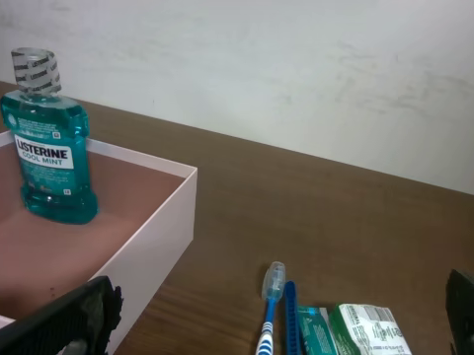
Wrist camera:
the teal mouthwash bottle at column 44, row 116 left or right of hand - Left
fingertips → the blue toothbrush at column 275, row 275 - 22.4 cm
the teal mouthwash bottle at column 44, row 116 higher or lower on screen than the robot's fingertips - Higher
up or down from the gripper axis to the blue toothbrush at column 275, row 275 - Down
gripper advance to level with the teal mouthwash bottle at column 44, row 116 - 20.7 cm
